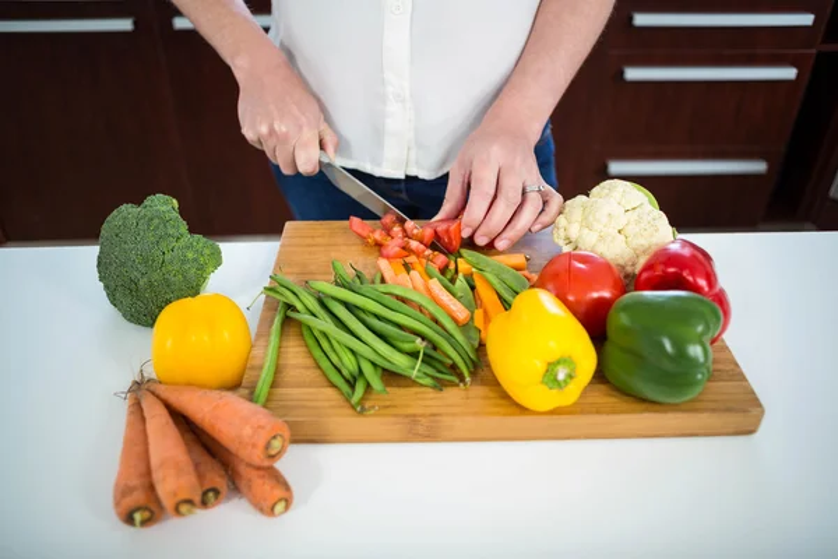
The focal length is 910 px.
The green bean at x=394, y=315 or the kitchen knife: which one is farther away from the camera?
The kitchen knife.
Any idea how wide the broccoli floret is?
11.5 cm.
What's the depth to the yellow bell pepper at x=541, y=351?
69.3 cm.
How much distance separates the camera from the carrot at x=229, y=421?
66.7 cm.
Is the width of the carrot at x=229, y=421 above 2 cm? (yes/no)
Yes.
What's the actual width across the yellow bell pepper at x=541, y=351?
9.0 cm.
